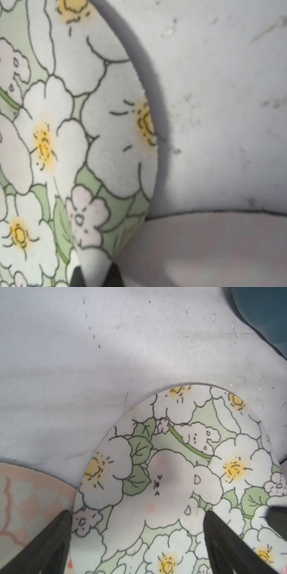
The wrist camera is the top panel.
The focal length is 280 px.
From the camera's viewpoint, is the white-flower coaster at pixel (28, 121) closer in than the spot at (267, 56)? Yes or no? No
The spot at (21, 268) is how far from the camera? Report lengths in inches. 4.7 in
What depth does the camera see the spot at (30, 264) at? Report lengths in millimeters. 117 mm
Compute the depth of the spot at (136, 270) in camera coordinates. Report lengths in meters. 0.100 m
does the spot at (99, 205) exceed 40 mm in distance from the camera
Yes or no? Yes
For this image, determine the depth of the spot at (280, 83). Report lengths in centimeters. 7.7 cm
